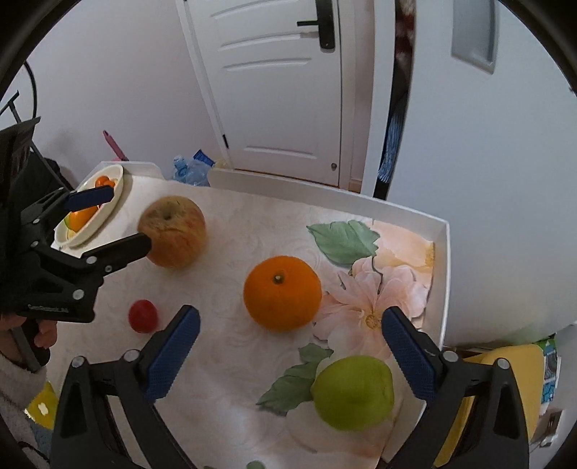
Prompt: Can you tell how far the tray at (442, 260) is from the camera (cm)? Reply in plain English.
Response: 14.6 cm.

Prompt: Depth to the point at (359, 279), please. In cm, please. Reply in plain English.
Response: It's about 17.5 cm away.

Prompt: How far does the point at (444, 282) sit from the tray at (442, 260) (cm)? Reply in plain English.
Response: Approximately 2.4 cm.

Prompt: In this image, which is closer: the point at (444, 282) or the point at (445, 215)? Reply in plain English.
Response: Pretty sure it's the point at (444, 282).

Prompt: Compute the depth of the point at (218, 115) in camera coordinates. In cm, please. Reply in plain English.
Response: The camera is 111.7 cm from the point at (218, 115).

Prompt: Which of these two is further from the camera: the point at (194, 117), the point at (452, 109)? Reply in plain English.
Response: The point at (194, 117) is the farther one.

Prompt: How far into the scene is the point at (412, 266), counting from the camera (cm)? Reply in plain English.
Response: It's 16.9 cm away.

